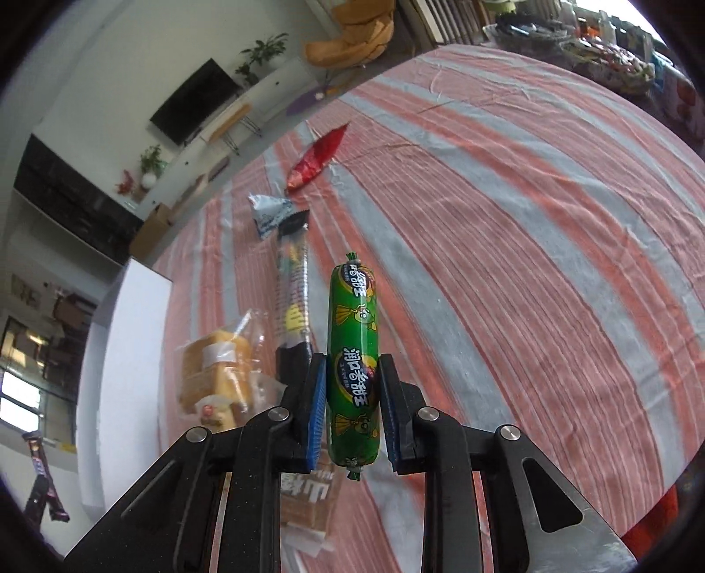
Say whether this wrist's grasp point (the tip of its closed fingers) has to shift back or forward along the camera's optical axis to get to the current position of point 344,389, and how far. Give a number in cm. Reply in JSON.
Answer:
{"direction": "back", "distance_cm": 2.8}

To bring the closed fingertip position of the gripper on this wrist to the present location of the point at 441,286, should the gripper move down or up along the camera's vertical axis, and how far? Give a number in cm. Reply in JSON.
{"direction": "up", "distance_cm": 4.0}

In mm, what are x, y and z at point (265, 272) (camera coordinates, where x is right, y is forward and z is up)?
(-95, 298, 21)

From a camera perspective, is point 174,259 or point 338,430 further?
point 174,259

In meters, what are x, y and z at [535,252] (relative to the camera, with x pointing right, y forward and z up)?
(0.136, 0.164, 0.028)

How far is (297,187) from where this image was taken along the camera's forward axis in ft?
1.13

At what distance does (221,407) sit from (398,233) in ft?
0.68

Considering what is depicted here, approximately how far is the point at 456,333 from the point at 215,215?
465 mm

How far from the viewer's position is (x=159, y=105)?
67.17 inches

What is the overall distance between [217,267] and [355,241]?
0.745 feet

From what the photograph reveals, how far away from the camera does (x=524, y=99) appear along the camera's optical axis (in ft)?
0.74

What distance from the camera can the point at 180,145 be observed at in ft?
6.93

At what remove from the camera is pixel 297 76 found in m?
1.93

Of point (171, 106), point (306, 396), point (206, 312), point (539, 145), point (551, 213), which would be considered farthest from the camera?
point (171, 106)

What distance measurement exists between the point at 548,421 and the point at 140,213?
3.42 m

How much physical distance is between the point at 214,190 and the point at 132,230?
1449 mm

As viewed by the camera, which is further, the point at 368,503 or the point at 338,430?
the point at 368,503

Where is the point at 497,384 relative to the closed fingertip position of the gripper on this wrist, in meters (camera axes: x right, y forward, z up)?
(0.091, 0.015, -0.021)

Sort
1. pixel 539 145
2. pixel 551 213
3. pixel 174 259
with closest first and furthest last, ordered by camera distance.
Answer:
pixel 551 213
pixel 539 145
pixel 174 259

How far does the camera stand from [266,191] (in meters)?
0.39

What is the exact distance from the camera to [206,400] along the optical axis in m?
0.18

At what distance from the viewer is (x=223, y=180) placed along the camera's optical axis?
2.02m

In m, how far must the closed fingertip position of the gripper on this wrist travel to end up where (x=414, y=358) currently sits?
0.07

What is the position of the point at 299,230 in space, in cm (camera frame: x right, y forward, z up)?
(-5.3, 28.3, 6.5)

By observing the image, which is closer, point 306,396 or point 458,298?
point 306,396

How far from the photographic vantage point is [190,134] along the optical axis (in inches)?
81.74

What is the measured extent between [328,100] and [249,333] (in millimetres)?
1999
